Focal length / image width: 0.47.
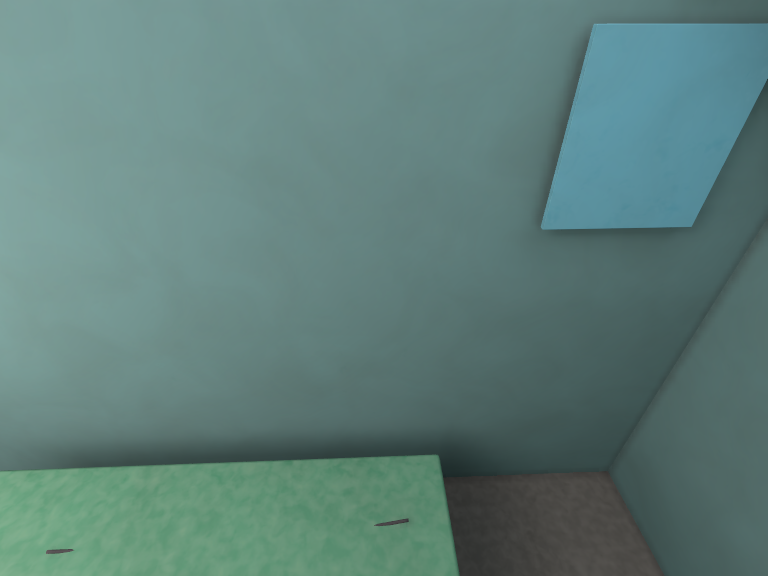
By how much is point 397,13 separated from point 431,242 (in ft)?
2.126

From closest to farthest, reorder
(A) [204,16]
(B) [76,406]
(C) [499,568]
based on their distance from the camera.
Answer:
(A) [204,16], (B) [76,406], (C) [499,568]

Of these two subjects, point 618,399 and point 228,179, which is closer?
point 228,179

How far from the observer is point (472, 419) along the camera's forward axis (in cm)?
186.7

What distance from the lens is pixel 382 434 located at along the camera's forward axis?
191.0 centimetres

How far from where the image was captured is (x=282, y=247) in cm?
127.6

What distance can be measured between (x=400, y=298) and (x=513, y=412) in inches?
36.18

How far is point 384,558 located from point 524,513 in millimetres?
1138

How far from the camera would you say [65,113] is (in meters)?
1.017

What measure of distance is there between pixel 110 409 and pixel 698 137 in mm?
2455

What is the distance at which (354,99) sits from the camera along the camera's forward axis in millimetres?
1025

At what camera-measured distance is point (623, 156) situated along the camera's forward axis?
1.093 metres

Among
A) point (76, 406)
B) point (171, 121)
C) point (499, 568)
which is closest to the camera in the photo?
point (171, 121)

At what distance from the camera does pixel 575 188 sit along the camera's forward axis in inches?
45.03

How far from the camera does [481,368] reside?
1.658 m

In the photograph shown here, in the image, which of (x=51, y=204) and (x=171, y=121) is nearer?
(x=171, y=121)

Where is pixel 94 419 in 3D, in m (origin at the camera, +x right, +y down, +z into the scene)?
(-1.355, 0.616, 1.754)

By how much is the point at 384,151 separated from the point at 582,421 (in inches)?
66.45

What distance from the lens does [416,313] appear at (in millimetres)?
1465

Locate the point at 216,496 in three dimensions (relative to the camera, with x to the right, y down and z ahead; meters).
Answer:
(-0.619, 0.771, 1.386)

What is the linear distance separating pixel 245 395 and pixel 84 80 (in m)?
1.266

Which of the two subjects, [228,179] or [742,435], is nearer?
[228,179]

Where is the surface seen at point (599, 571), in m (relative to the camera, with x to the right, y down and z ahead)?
(1.034, 1.360, 1.797)
